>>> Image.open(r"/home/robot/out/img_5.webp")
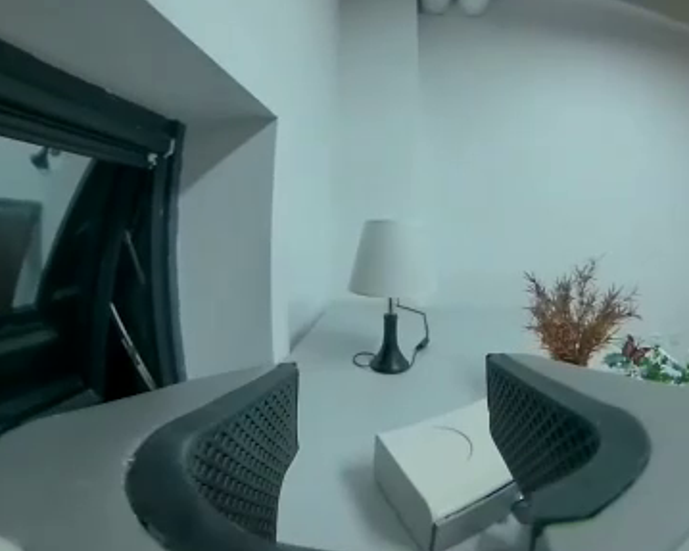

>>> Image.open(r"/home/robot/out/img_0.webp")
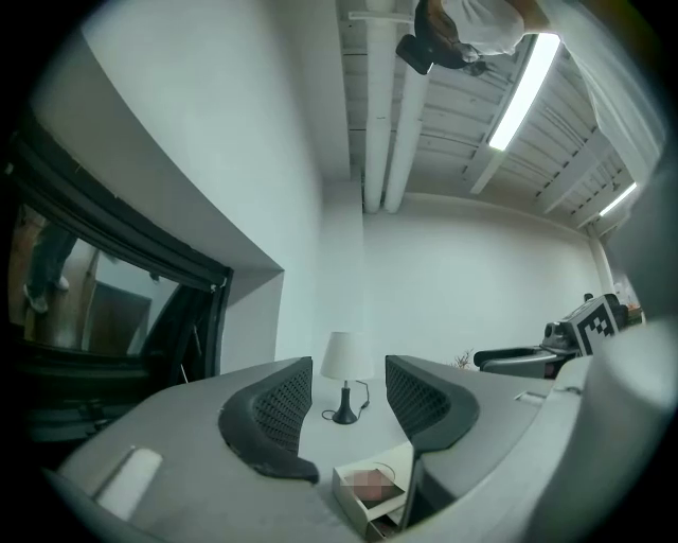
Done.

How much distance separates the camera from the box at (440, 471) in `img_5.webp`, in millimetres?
Maybe 301 millimetres.
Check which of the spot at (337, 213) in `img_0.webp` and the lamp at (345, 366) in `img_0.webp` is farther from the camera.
That's the spot at (337, 213) in `img_0.webp`.
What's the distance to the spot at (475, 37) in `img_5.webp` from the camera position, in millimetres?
The spot at (475, 37) in `img_5.webp` sits about 1081 millimetres away.
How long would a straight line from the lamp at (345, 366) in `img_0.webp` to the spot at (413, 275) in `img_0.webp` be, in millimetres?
Best guess: 1132 millimetres.
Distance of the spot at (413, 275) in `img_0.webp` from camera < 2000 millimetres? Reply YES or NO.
YES
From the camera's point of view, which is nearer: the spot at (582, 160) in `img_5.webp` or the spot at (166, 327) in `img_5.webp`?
The spot at (166, 327) in `img_5.webp`, I think.
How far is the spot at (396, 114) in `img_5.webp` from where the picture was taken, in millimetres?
Somewhere near 1114 millimetres.
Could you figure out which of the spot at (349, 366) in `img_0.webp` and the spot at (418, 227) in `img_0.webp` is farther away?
The spot at (418, 227) in `img_0.webp` sits farther back.
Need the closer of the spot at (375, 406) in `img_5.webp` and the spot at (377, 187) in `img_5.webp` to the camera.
Closer: the spot at (375, 406) in `img_5.webp`
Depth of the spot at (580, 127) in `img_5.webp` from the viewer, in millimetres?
It's roughly 1062 millimetres from the lens.
